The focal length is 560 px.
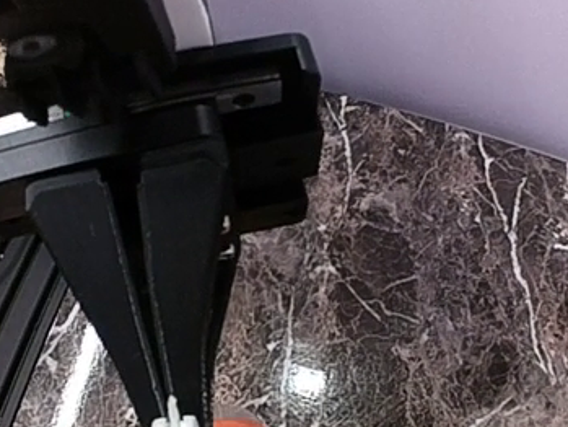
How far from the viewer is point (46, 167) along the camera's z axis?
0.394 feet

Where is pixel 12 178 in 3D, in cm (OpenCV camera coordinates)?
(-6.3, -0.9, 11.9)

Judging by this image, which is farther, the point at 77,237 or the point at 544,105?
the point at 544,105

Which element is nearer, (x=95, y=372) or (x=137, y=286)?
(x=137, y=286)

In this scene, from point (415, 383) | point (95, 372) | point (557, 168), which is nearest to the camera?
point (95, 372)

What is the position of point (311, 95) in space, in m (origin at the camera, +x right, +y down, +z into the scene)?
(0.007, -0.031, 0.145)

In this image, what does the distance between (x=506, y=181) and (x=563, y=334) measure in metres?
0.18

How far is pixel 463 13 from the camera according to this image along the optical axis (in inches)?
21.98

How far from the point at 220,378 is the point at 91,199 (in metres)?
0.31

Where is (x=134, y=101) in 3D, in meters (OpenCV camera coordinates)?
(-0.036, -0.027, 0.130)

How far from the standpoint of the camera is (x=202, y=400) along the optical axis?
0.387ft

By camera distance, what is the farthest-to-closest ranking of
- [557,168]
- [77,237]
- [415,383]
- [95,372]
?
[557,168] → [415,383] → [95,372] → [77,237]

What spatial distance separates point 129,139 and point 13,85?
3.9cm

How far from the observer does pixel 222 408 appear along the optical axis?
39.1cm

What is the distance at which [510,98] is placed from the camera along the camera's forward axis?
62.8 cm

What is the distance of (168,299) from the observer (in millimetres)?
120

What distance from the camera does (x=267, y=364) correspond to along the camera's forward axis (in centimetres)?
41.7

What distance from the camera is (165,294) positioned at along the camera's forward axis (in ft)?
0.39

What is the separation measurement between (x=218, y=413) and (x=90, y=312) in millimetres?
297

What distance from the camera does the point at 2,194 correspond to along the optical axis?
0.406 feet

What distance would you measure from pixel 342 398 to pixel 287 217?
271 mm

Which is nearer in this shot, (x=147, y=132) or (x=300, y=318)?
(x=147, y=132)
